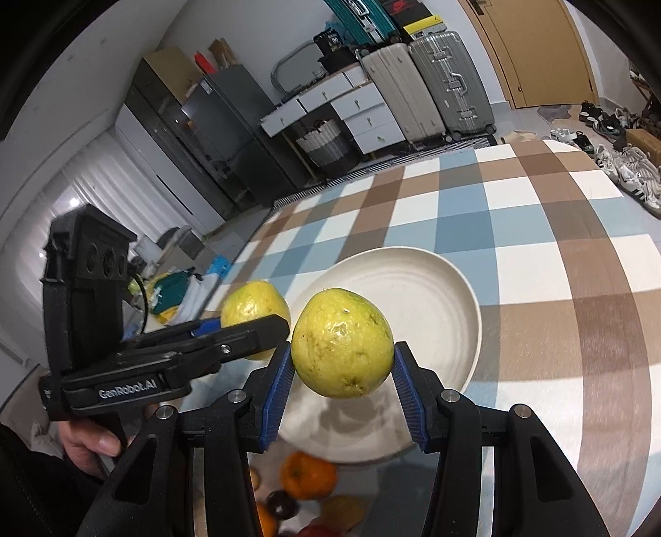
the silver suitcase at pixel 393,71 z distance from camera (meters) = 1.18
